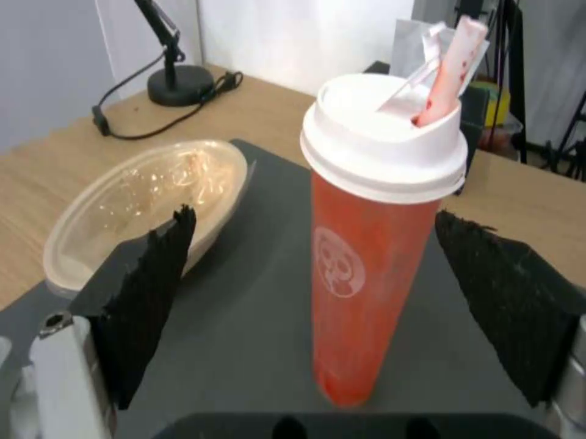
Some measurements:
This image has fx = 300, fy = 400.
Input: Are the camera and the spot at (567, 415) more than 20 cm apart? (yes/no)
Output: no
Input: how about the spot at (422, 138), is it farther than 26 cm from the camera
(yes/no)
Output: no
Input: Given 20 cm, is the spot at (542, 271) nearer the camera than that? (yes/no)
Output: yes
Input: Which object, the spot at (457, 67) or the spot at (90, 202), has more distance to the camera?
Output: the spot at (90, 202)
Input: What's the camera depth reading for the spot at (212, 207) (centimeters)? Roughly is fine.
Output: 34 cm
